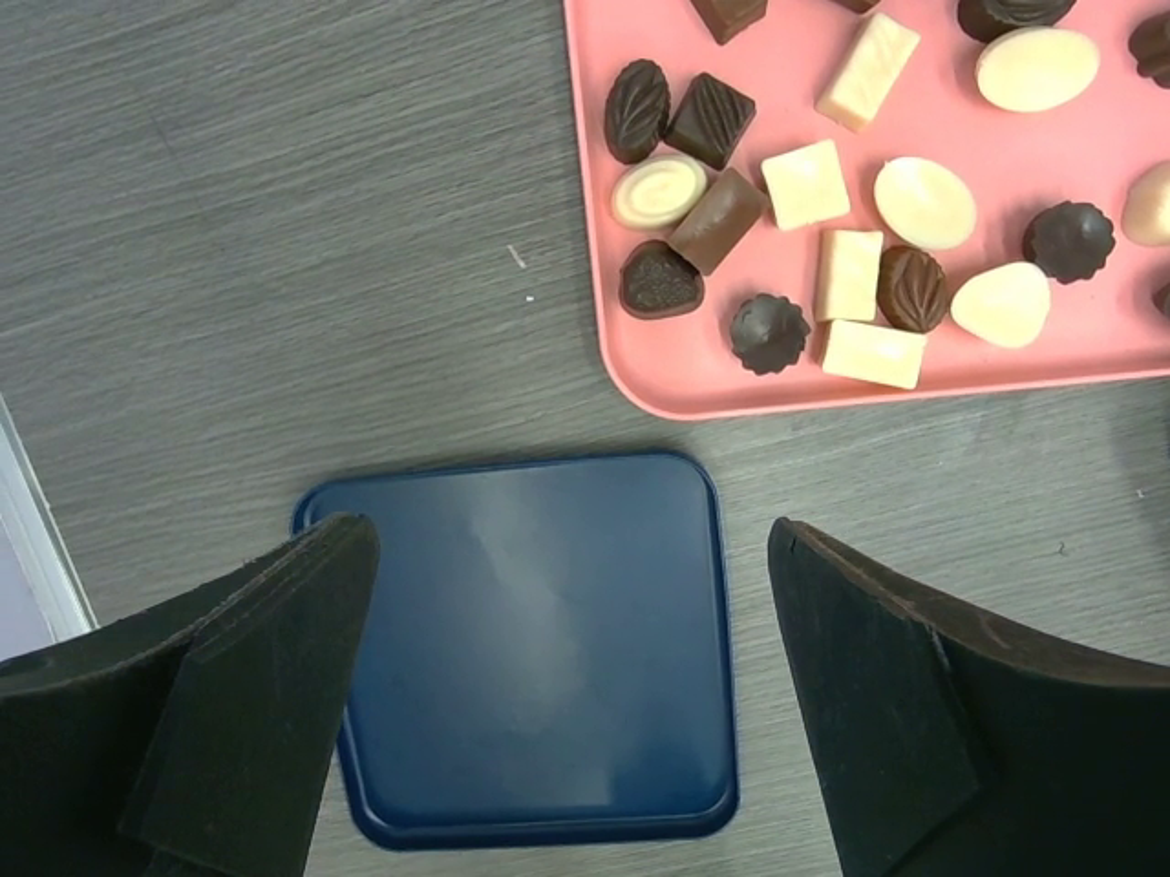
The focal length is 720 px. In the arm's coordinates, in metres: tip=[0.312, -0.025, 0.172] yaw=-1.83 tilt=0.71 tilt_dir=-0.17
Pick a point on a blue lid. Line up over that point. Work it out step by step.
Blue lid: at (542, 698)
Where the gripper would land: (604, 425)
Gap right in the image ≈ -0.029 m
Gap up in the image ≈ -0.129 m
Image right, in the arm's axes = (cos(yaw), sin(yaw)) = (cos(-1.83), sin(-1.83)) = (-0.256, -0.967)
Image up, in the arm's axes = (-sin(yaw), cos(yaw)) = (0.967, -0.256)
Move = gap right * image right + gap up * image up = -0.029 * (-0.256, -0.967) + (-0.129) * (0.967, -0.256) = (-0.117, 0.061) m
Target = tip + move = (0.312, -0.025) + (-0.117, 0.061) = (0.195, 0.036) m
Length of the move = sqrt((-0.117)^2 + 0.061^2) = 0.132 m
Lined up to begin with (within 0.02 m)? 0.132 >= 0.02, so no
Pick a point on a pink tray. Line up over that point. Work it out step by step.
Pink tray: at (1083, 150)
Where the gripper would land: (604, 425)
Gap right in the image ≈ 0.179 m
Gap up in the image ≈ 0.106 m
Image right, in the arm's axes = (cos(yaw), sin(yaw)) = (cos(-1.83), sin(-1.83)) = (-0.256, -0.967)
Image up, in the arm's axes = (-sin(yaw), cos(yaw)) = (0.967, -0.256)
Move = gap right * image right + gap up * image up = 0.179 * (-0.256, -0.967) + 0.106 * (0.967, -0.256) = (0.057, -0.200) m
Target = tip + move = (0.312, -0.025) + (0.057, -0.200) = (0.369, -0.225) m
Length of the move = sqrt(0.057^2 + (-0.200)^2) = 0.208 m
Lined up to begin with (within 0.02 m)? 0.208 >= 0.02, so no
